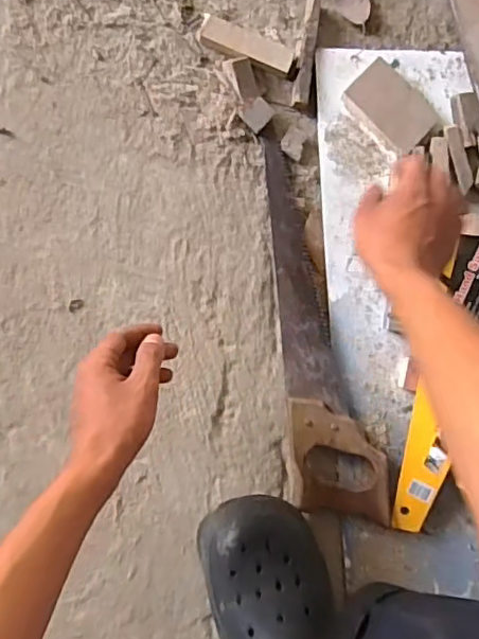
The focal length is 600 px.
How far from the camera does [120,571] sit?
63.3cm

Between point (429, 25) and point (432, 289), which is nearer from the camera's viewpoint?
point (432, 289)

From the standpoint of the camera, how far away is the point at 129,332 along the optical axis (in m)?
0.525

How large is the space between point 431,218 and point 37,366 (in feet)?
1.363

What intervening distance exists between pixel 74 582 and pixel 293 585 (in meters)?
0.217

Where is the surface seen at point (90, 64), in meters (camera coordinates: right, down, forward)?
(-0.160, -0.276, 0.641)

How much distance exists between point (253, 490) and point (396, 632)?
209 mm

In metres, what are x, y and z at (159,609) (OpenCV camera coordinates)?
(-0.080, 0.294, 0.640)

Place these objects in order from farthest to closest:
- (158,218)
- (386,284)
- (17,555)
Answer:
1. (158,218)
2. (386,284)
3. (17,555)

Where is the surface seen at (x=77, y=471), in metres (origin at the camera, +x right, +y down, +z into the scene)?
(-0.110, 0.103, 0.429)

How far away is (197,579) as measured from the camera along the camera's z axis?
639 millimetres

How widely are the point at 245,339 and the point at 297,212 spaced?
0.491ft

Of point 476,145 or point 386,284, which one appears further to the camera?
point 476,145

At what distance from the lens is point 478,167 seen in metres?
0.642

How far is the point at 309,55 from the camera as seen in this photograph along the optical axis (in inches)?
25.07

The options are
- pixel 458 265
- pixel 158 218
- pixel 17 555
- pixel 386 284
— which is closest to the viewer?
pixel 17 555

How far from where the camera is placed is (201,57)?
64.6 cm

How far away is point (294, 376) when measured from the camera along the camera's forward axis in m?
0.635

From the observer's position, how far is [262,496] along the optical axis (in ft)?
2.026

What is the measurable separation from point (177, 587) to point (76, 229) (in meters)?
0.384

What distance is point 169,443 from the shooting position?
0.641m

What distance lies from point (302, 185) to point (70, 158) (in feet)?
0.820

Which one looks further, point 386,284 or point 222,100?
point 222,100
